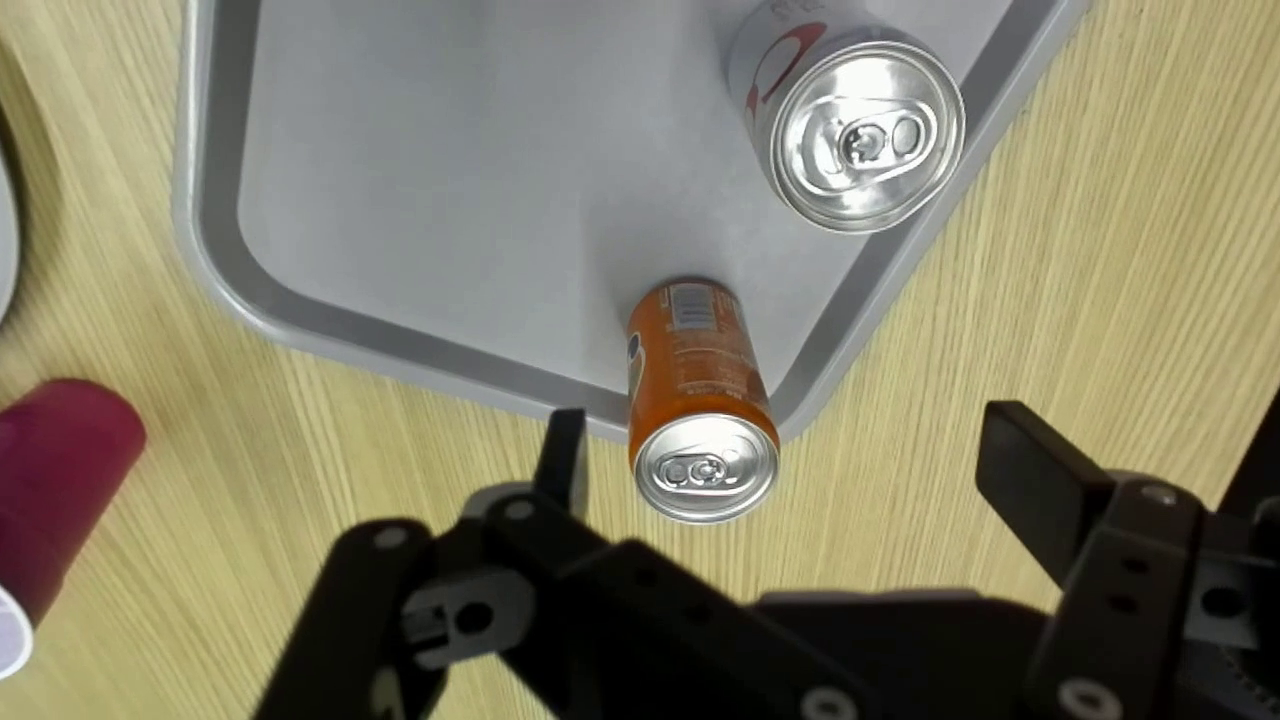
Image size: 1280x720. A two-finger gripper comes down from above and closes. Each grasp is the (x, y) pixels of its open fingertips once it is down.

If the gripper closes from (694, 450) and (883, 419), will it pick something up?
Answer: No

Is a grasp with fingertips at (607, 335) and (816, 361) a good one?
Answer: No

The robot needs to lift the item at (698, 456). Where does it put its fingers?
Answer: [[603, 432], [795, 408]]

